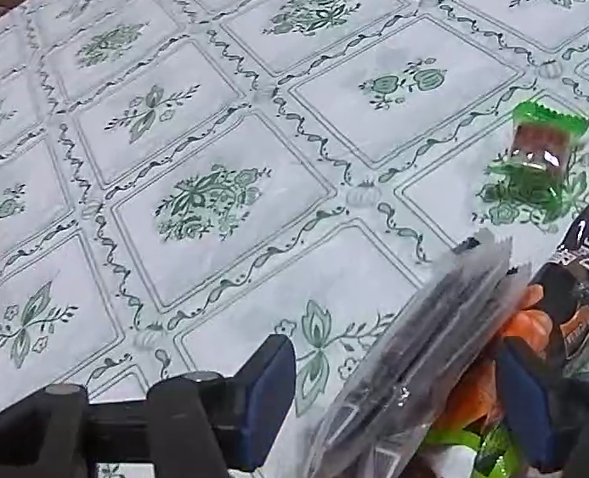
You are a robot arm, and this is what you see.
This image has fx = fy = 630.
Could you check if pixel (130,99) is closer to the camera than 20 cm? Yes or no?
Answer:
No.
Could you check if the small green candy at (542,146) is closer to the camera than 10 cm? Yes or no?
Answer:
No.
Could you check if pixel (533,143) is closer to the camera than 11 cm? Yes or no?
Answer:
No.
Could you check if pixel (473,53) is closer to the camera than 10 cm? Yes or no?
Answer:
No.
